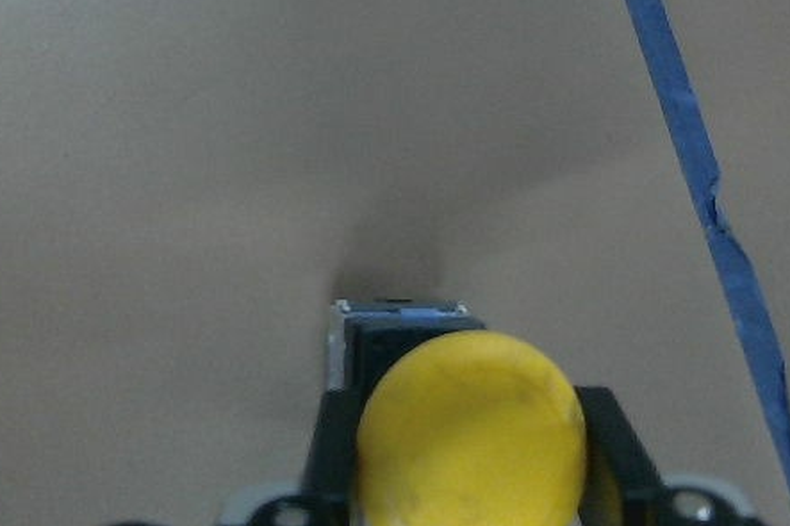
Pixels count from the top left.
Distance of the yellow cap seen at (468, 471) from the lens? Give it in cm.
13.4cm
